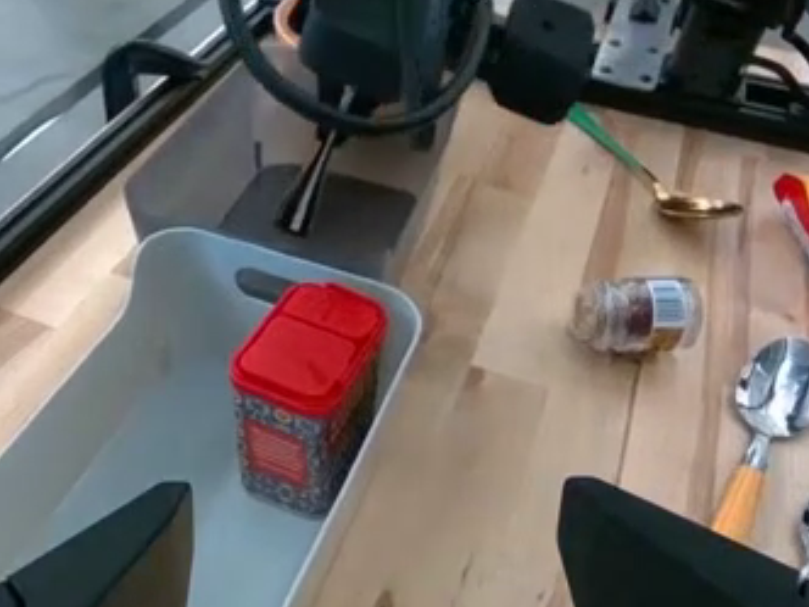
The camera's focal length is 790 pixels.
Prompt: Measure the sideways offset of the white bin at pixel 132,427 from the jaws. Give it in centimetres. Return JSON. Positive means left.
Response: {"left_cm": 9.9}

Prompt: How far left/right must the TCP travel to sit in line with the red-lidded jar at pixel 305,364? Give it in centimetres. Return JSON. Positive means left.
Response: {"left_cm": 1.2}

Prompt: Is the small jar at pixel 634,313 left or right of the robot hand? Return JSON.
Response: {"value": "right"}

